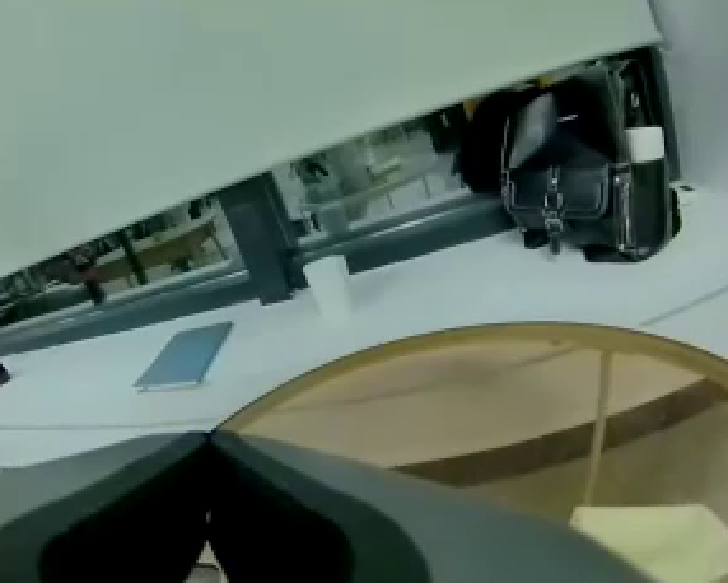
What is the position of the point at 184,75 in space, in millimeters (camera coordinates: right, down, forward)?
(-308, -407, 590)

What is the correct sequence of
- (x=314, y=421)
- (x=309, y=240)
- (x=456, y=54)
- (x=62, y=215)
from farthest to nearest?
(x=309, y=240), (x=62, y=215), (x=456, y=54), (x=314, y=421)

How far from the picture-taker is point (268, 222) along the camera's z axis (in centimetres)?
80.1

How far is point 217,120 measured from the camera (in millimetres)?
633

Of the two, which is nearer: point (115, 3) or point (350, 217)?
point (115, 3)

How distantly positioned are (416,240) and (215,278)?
20.38 inches

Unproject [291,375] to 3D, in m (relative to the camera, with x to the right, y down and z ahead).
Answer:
(-0.110, 0.136, 0.611)

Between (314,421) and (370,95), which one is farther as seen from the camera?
(370,95)

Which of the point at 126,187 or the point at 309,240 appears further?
the point at 309,240

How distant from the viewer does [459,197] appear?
996mm

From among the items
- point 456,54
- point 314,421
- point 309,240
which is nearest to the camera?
point 314,421

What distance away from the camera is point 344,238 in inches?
38.28

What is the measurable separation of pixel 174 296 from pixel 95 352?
272 mm

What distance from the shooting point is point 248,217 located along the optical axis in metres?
0.766

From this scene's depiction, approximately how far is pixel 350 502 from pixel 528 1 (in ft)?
2.589

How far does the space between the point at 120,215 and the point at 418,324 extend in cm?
63.9

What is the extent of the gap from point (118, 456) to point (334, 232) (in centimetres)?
99.8

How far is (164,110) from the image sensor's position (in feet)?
2.017

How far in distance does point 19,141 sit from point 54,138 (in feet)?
0.392

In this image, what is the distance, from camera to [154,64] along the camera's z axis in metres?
0.574

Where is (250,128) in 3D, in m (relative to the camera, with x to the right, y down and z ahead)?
(-0.193, -0.300, 0.645)

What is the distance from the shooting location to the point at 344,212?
3.686 feet

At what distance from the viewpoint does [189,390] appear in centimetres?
64.8
